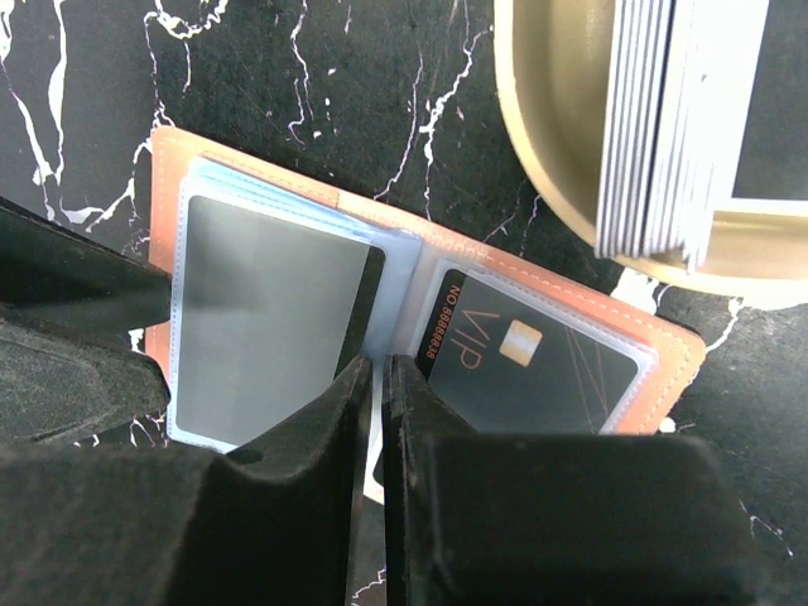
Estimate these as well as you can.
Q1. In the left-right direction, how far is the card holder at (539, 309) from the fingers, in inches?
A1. 1.6 to the right

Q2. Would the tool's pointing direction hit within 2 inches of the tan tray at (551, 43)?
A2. Nope

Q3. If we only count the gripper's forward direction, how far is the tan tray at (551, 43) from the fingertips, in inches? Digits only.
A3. 0.9

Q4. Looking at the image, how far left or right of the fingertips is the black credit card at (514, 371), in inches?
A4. 1.4 to the right

